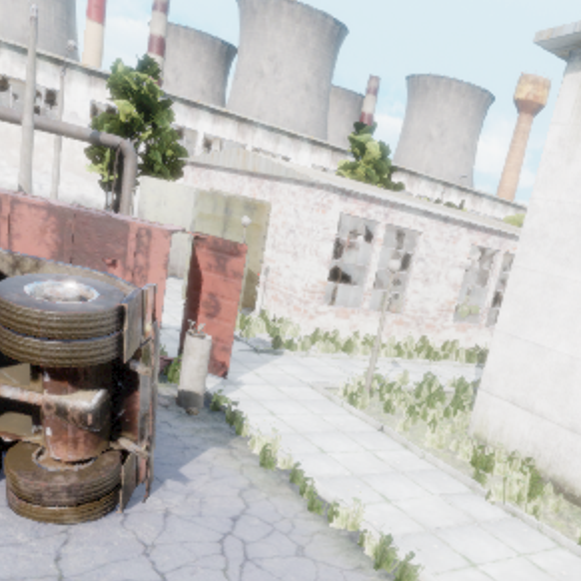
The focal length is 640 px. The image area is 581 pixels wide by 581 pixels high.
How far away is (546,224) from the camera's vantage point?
12389 millimetres

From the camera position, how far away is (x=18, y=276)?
773 cm

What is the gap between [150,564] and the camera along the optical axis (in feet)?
23.0

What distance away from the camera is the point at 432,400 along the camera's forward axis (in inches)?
624

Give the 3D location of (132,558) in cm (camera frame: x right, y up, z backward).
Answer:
(-177, -302, -709)

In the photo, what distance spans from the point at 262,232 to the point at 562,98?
1409 cm

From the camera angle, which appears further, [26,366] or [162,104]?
[162,104]

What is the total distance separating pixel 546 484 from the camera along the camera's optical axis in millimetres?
11393

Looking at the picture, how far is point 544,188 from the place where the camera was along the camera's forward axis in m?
12.6

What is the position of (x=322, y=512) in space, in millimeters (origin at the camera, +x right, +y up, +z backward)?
(454, -3195, -8829)

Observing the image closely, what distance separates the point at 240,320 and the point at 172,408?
30.0 ft

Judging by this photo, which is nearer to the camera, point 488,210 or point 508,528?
point 508,528

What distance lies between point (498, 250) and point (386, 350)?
8162mm

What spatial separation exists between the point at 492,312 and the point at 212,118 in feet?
90.3

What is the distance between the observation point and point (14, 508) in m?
7.74

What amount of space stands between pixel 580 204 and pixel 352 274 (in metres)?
24.7

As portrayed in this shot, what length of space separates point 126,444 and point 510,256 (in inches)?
973

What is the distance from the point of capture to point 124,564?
6.95 meters

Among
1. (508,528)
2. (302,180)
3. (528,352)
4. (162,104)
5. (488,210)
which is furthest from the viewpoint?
(488,210)

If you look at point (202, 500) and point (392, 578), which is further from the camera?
point (202, 500)

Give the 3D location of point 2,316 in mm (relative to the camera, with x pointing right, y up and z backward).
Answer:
(-2830, -347, -7056)

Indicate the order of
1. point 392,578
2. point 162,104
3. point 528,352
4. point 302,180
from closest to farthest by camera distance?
point 392,578, point 528,352, point 302,180, point 162,104

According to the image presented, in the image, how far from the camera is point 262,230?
2512cm
